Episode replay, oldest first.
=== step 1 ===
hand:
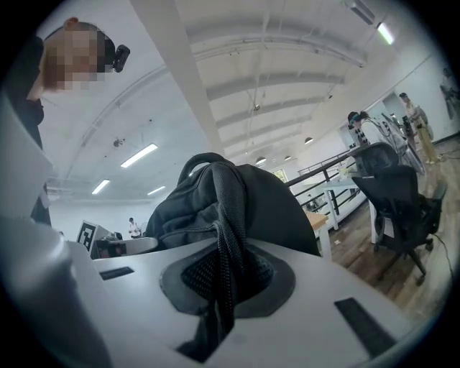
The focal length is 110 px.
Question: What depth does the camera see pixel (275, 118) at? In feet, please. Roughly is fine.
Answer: 15

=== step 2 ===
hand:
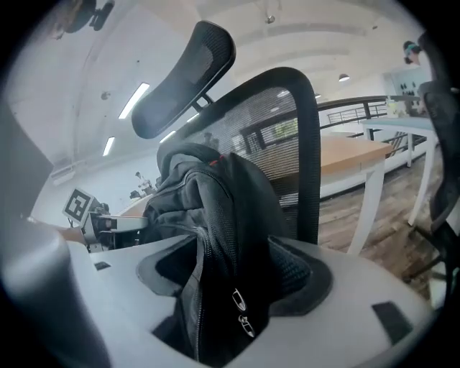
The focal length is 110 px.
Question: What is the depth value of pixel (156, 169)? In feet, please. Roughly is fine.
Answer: 18

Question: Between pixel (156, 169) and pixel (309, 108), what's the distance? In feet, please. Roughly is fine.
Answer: 23

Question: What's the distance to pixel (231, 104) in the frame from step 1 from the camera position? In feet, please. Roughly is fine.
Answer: 10

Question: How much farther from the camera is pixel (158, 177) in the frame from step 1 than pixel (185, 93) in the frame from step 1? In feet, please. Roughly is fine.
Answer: 16

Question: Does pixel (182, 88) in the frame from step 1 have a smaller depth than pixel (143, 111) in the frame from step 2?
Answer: no

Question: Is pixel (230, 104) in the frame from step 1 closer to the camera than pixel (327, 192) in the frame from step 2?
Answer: no

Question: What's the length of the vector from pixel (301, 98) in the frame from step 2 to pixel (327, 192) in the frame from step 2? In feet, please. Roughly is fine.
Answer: 4

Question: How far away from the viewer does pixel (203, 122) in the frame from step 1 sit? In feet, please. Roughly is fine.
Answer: 4

